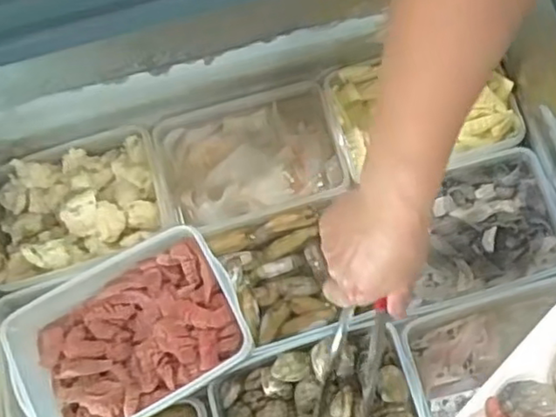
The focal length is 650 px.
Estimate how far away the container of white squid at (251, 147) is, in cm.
64.7
